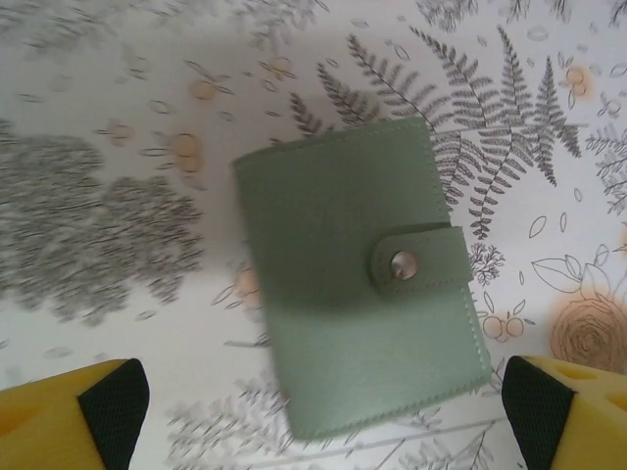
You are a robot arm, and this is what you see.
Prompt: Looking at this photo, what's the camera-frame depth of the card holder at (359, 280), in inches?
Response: 5.4 inches.

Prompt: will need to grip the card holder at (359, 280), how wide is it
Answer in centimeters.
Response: 7.9 centimeters.

